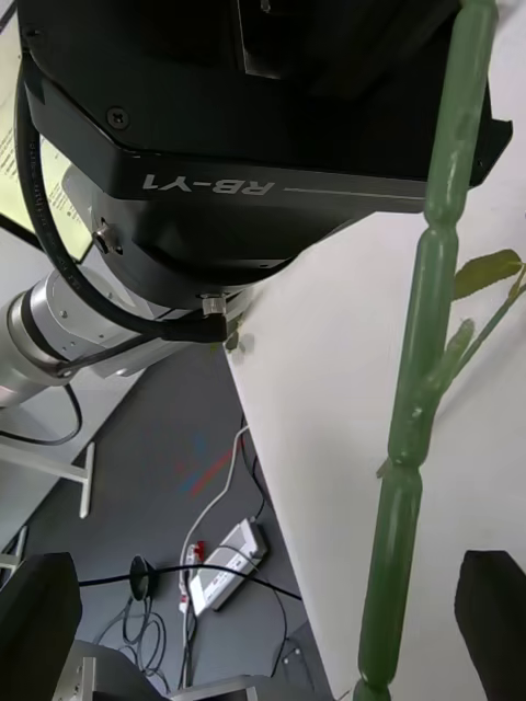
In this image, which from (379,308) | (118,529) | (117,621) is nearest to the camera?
(379,308)

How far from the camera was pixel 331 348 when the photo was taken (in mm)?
454

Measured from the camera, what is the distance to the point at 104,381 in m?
2.886

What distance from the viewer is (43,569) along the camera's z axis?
92mm

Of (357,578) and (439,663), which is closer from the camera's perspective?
(439,663)

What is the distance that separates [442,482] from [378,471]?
53mm

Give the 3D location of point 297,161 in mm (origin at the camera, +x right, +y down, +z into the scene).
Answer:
(8, -40, 91)

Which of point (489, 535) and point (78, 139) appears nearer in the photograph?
point (78, 139)

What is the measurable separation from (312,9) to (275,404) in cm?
42.2

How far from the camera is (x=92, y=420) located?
9.908 ft

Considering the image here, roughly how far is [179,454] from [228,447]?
1.299 ft

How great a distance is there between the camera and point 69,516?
9.357 ft

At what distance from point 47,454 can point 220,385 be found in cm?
172.0

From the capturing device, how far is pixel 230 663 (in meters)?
1.298

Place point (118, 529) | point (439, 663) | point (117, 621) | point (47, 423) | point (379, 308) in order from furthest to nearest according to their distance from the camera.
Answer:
point (47, 423) → point (118, 529) → point (117, 621) → point (379, 308) → point (439, 663)

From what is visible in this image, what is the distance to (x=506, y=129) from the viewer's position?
0.113 meters

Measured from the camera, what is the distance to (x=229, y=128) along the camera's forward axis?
8.5cm

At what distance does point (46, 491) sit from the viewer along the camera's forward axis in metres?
3.297

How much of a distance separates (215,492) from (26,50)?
1818mm

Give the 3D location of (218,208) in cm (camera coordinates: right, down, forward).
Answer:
(-1.0, -3.8, 11.5)

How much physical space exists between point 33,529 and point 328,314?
11.873ft

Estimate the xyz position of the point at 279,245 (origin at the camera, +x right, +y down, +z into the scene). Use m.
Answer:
(0.007, -0.035, 0.140)

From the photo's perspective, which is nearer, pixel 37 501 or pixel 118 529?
pixel 118 529
